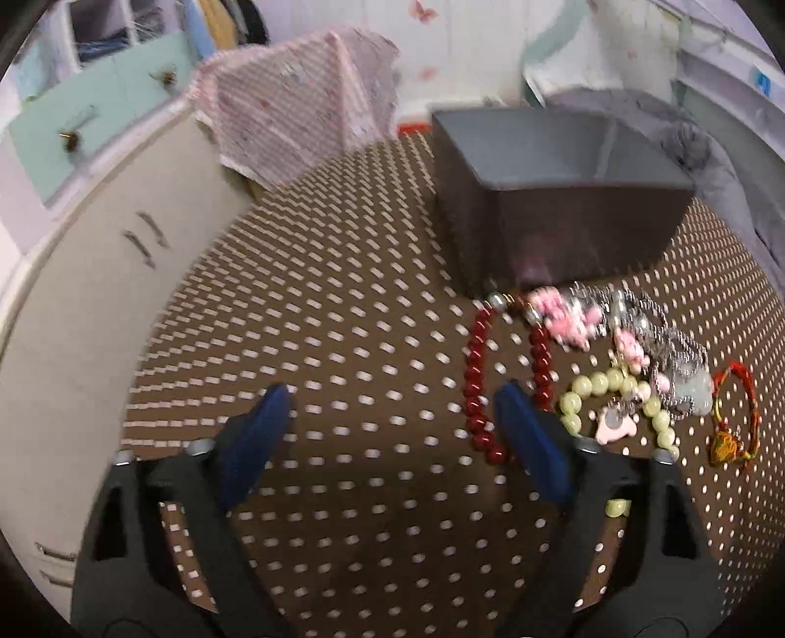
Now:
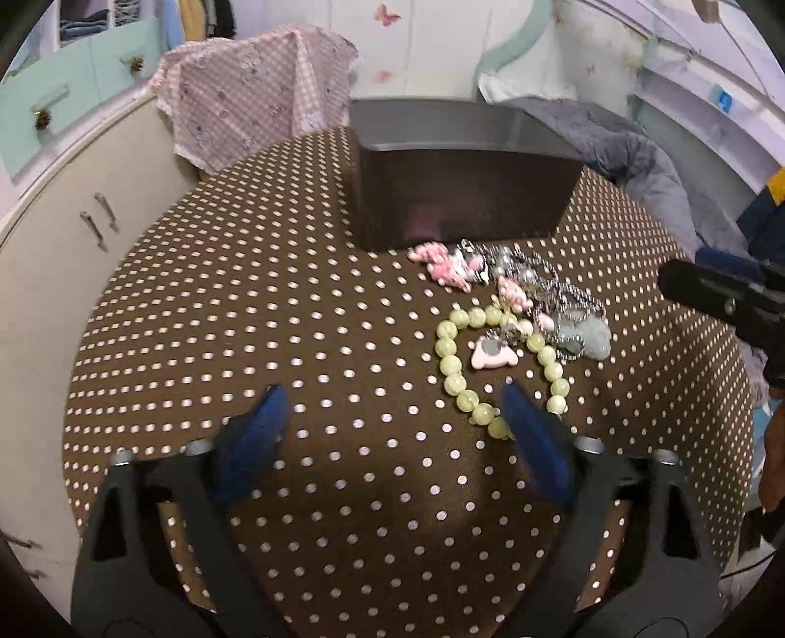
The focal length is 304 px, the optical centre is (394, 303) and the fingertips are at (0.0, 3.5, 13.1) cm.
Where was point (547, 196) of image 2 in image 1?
[656, 229]
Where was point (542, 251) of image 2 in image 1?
[648, 289]
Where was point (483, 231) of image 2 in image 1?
[591, 269]
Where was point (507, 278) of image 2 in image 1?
[623, 330]
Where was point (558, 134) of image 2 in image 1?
[658, 152]
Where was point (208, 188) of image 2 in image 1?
[268, 205]
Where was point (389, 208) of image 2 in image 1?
[502, 249]
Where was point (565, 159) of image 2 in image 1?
[677, 190]
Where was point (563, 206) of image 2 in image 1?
[669, 238]
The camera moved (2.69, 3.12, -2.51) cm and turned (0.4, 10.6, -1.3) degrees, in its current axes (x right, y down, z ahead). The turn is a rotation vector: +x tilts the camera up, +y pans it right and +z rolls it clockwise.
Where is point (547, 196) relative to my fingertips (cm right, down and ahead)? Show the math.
Match in image 1: (656, 229)
Lens distortion: significant, but it mostly cancels in the depth
Without the rotation = (656, 229) rotated by (-0.4, -10.6, 1.3) degrees = (572, 245)
Shift in y = 245 − 196 = 49 px
Pixels from centre = 245 − 303 = -58 px
Depth = (focal length × move down − pixels from centre × move ahead) / shift = (304 × 3.12 − (-58) × (-2.51)) / 49 = (948.48 − 145.58) / 49 = 802.9 / 49 = 16.4 cm
Right of the camera ≈ 9.6 cm
Down from the camera ≈ -6.7 cm
From the fingertips = (right, down, depth) − fingertips = (9.6, -6.7, 16.4) − (0.0, 3.5, 13.1) = (9.6, -10.2, 3.3) cm
Is that point where the fingertips would close? no
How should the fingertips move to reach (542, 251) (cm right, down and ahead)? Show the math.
Match in image 1: (648, 289)
Lens distortion: too large to triangulate
Depth ≈ 18.8 cm
Right of the camera ≈ 10.1 cm
Down from the camera ≈ -3.5 cm
From the fingertips = (right, down, depth) − fingertips = (10.1, -3.5, 18.8) − (0.0, 3.5, 13.1) = (10.1, -7.0, 5.7) cm
Is that point where the fingertips would close? no
